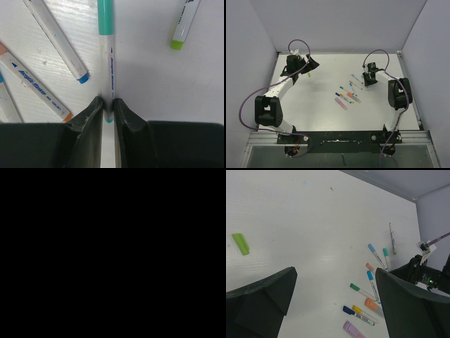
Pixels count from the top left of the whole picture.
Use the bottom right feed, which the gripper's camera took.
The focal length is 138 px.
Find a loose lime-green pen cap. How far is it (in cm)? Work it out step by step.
Pixel: (240, 243)
Edges: (236, 233), (247, 254)
Apparent size = √((247 - 236)² + (254 - 233)²) = 24 px
Physical size ≈ 4.1 cm
Depth = focal length × physical size / apparent size = 138 × 4.1 / 24 = 23.6 cm
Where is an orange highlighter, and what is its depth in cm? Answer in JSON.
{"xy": [370, 303], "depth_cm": 42.3}
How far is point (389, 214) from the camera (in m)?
0.57
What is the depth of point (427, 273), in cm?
40.6
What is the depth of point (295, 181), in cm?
32.9
